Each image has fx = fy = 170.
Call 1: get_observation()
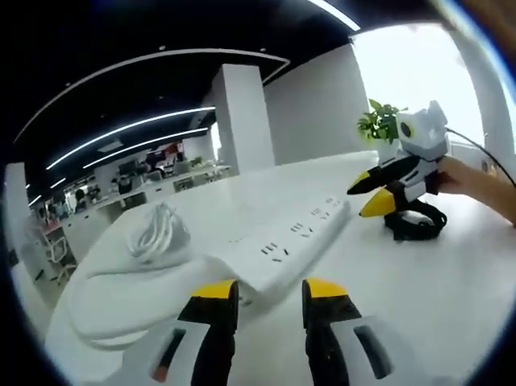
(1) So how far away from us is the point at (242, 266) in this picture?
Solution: ~0.120 meters
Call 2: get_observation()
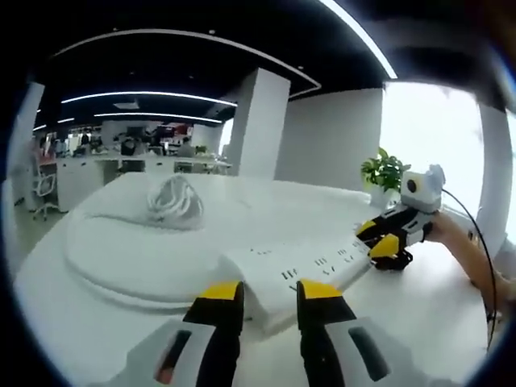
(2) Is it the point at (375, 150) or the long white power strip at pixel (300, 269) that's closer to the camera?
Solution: the long white power strip at pixel (300, 269)
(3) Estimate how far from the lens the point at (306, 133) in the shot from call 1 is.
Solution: ~2.736 meters
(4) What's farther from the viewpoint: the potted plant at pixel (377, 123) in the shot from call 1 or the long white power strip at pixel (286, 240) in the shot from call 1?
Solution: the potted plant
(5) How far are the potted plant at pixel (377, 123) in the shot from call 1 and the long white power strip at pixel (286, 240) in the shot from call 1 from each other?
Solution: ~0.958 meters
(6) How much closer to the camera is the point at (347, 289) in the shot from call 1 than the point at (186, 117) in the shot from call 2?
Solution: 4.077 meters
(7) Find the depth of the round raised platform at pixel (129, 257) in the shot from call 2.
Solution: ~0.133 meters
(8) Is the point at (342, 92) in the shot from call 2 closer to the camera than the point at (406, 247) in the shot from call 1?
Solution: no
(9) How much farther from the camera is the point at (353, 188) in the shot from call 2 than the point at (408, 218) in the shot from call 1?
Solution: 2.136 meters
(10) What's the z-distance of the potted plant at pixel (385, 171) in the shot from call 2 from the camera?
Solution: ~0.810 meters
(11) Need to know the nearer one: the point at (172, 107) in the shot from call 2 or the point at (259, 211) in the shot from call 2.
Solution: the point at (259, 211) in the shot from call 2
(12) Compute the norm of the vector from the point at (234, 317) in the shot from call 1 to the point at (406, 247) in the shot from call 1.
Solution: ~0.183 meters
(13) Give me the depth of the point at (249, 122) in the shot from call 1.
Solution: ~2.478 meters
